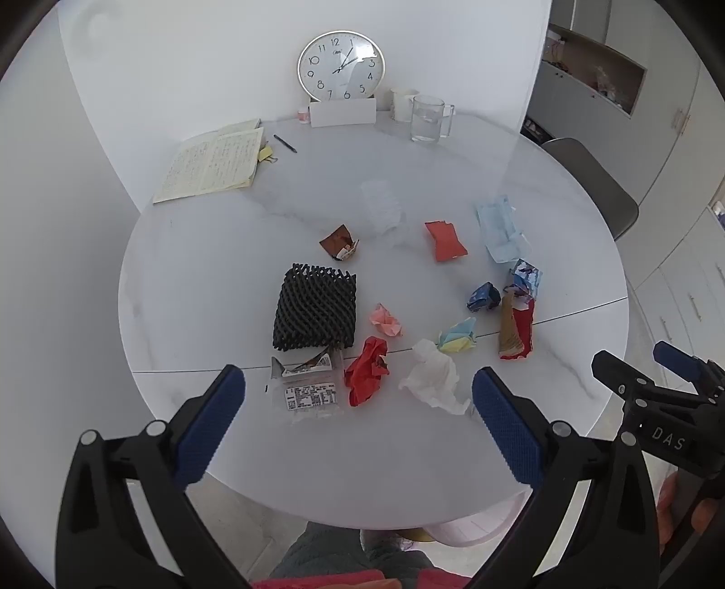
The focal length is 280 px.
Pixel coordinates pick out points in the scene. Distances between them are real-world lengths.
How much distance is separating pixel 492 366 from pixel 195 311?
469mm

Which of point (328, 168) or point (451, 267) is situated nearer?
point (451, 267)

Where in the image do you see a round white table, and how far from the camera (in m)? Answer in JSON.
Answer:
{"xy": [227, 272], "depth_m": 0.444}

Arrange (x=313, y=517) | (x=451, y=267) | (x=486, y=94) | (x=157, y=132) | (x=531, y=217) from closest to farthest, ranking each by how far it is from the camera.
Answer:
(x=313, y=517) < (x=451, y=267) < (x=531, y=217) < (x=157, y=132) < (x=486, y=94)

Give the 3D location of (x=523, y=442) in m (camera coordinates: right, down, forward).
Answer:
(0.052, 0.046, 0.067)

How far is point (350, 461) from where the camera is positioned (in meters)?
0.297

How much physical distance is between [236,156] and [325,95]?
337 mm

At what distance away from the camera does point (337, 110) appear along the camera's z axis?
0.673m

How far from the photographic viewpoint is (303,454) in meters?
0.300

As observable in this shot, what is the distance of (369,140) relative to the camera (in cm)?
66.7

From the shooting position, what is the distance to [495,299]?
386 millimetres

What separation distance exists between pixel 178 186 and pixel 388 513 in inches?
31.43

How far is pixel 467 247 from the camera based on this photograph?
1.529 ft

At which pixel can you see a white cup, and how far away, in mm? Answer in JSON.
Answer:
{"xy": [402, 103], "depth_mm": 680}

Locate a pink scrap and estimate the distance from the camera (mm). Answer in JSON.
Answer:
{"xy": [385, 320], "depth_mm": 379}

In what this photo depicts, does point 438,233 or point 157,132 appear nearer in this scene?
point 438,233

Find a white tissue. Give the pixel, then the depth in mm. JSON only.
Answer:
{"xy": [434, 378], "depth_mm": 339}

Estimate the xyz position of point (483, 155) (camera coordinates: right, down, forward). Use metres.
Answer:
(0.343, -0.381, 0.640)

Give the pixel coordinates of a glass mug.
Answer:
(426, 118)

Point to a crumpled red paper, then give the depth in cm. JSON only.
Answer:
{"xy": [366, 369], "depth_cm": 31.5}

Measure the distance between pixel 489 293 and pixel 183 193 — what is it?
70.0 centimetres

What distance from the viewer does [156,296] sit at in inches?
16.57

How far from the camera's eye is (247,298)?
0.417 m
